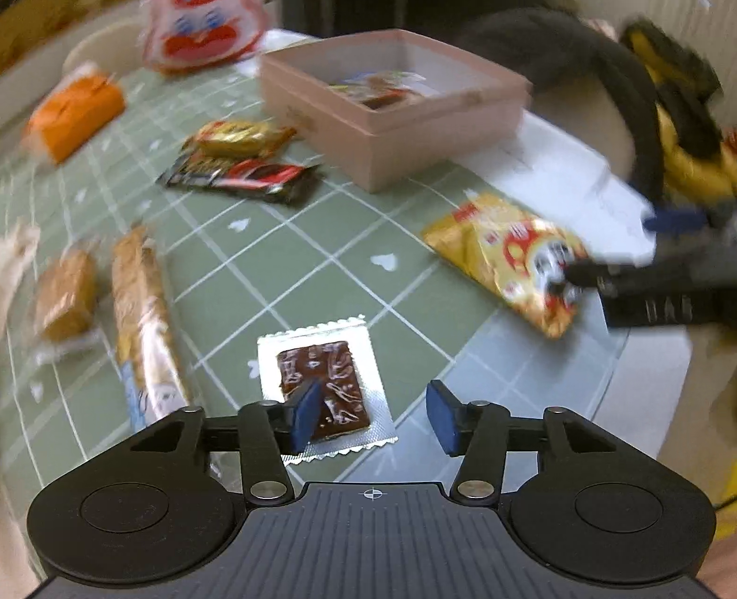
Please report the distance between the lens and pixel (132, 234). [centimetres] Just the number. 19.1
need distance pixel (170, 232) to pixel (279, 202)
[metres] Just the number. 0.088
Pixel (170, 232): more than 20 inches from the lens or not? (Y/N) N.
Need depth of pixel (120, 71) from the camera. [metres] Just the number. 0.707
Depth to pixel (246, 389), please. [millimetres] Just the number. 173
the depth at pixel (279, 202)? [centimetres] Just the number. 24.9
